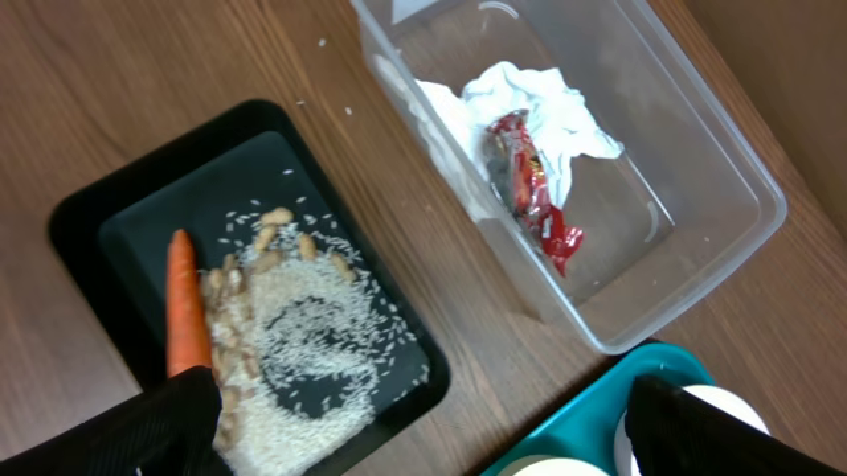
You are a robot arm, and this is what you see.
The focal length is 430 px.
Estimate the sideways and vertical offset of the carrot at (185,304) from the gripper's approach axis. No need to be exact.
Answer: Left: 18 cm, down: 11 cm
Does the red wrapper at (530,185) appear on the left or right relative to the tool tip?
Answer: Right
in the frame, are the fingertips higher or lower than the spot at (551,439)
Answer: Higher
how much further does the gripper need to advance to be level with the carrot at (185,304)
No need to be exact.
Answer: About 19 cm
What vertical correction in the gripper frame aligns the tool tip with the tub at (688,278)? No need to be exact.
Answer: Down: 9 cm
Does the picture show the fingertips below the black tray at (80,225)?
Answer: Yes
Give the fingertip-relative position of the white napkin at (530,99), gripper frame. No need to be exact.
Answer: Right: 9 cm, up: 2 cm, forward: 32 cm
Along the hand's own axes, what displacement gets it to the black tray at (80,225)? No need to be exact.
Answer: Left: 26 cm, down: 6 cm, forward: 22 cm
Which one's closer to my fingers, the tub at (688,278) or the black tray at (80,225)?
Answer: The tub
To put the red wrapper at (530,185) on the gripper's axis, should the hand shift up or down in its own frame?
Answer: Down
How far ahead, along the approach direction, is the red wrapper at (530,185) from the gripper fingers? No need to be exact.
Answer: About 26 cm
